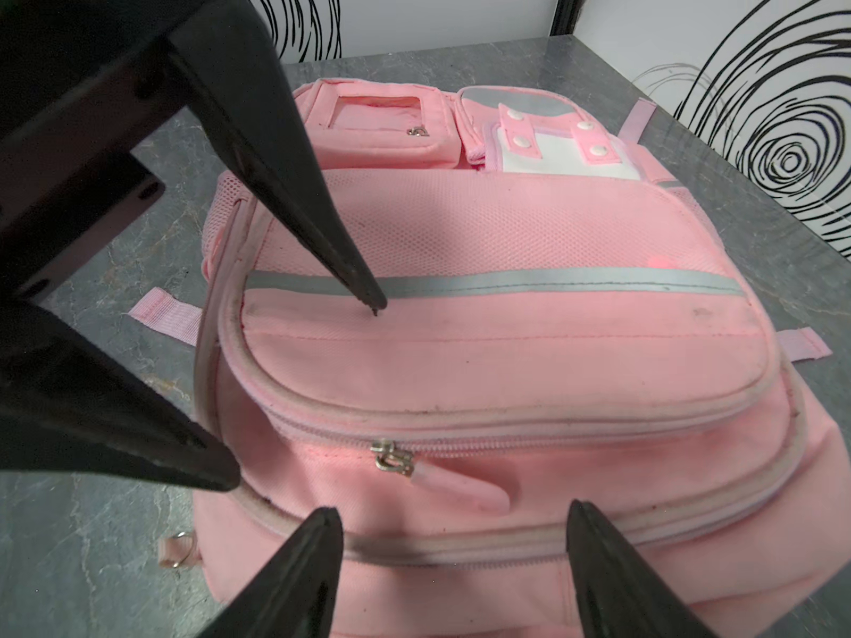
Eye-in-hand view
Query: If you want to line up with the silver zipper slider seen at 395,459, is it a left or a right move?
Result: Pretty sure it's left.
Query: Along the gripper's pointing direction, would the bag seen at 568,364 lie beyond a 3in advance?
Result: Nope
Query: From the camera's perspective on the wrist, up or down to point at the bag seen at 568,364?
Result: Up, toward the bag seen at 568,364.
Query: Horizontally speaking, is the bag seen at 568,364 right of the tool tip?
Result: Yep
